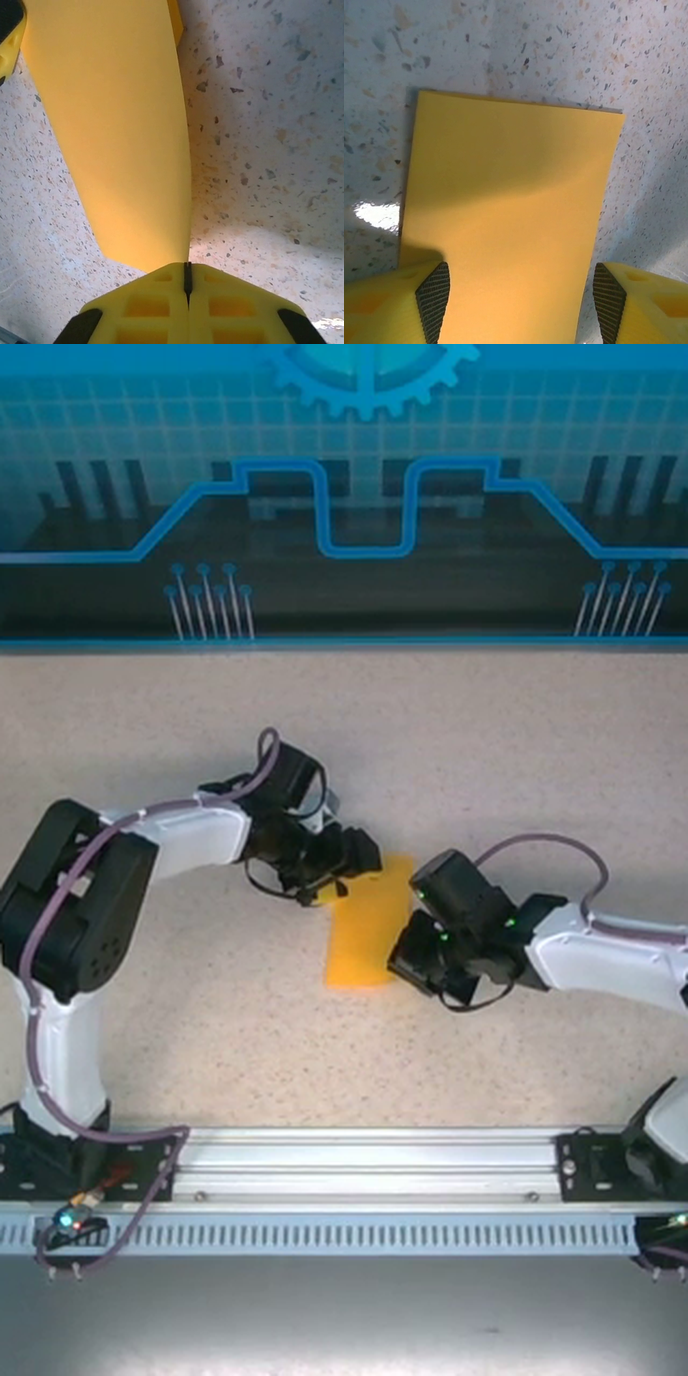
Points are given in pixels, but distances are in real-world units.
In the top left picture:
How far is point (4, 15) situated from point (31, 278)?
0.238m

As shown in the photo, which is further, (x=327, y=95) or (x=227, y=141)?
(x=227, y=141)

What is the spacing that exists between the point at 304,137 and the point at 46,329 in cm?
35.4

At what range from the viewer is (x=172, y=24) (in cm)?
8.6

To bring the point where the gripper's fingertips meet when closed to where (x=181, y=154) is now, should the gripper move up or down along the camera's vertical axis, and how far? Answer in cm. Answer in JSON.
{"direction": "up", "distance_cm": 4.2}

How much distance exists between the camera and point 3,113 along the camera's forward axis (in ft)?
0.577

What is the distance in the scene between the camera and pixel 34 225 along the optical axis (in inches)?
8.67

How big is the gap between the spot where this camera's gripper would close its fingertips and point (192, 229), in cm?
3.0

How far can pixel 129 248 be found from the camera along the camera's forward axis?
0.152m

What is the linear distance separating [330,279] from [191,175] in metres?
0.060

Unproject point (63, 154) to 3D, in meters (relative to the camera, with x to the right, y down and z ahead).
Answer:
(-0.058, -0.009, 0.154)

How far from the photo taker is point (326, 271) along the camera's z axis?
91mm

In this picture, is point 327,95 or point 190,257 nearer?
point 327,95

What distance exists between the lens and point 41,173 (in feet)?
0.587

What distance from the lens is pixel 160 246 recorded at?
0.133 m

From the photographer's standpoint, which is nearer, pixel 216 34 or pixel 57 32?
pixel 216 34

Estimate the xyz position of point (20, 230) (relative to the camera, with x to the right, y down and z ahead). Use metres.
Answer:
(-0.128, 0.050, 0.242)

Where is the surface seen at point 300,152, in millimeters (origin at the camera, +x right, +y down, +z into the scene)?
(38, -6, 81)

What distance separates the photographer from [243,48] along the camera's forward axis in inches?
3.13

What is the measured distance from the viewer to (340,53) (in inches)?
2.62

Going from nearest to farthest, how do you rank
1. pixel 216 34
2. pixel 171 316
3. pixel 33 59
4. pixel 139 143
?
1. pixel 171 316
2. pixel 216 34
3. pixel 139 143
4. pixel 33 59

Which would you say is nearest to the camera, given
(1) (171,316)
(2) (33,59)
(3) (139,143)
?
(1) (171,316)

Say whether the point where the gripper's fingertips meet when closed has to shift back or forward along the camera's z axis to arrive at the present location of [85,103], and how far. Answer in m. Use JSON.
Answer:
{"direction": "forward", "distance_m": 0.032}

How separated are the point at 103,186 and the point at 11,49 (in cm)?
7.7

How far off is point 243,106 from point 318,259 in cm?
5.7

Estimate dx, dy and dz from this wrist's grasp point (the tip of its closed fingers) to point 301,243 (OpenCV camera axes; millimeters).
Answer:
(38, -11, 0)
